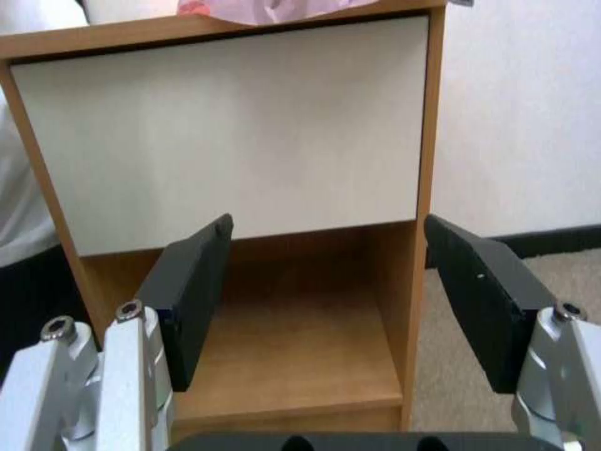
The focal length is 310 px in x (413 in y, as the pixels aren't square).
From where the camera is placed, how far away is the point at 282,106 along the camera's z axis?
27.2 centimetres

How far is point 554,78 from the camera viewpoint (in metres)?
0.579

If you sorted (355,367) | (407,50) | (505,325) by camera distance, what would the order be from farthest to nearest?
(355,367) > (407,50) > (505,325)

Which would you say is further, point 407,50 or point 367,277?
point 367,277

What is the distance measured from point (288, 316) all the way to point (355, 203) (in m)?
0.281

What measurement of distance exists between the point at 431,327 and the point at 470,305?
55.5 centimetres

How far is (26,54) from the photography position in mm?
244

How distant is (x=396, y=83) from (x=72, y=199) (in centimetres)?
32.0

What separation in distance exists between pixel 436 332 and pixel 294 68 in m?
0.502

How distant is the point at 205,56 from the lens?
25.5 cm

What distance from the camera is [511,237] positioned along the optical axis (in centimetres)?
69.4

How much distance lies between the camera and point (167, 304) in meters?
0.087

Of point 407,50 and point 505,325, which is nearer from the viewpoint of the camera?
point 505,325

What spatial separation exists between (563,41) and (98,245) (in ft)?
2.566

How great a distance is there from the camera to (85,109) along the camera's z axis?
0.883 ft

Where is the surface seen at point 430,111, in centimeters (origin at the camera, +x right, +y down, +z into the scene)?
(11.9, -7.8, 28.1)

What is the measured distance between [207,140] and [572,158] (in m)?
0.744

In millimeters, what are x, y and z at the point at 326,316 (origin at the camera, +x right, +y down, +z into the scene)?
(44, 119, 531)

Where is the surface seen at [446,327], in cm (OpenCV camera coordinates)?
(28.5, 15.2, 60.0)

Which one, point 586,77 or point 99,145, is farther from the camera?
point 586,77

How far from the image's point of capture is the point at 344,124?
11.03 inches

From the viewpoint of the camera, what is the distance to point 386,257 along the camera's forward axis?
0.458 meters

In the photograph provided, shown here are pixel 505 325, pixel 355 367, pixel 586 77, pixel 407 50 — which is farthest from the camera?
pixel 586 77
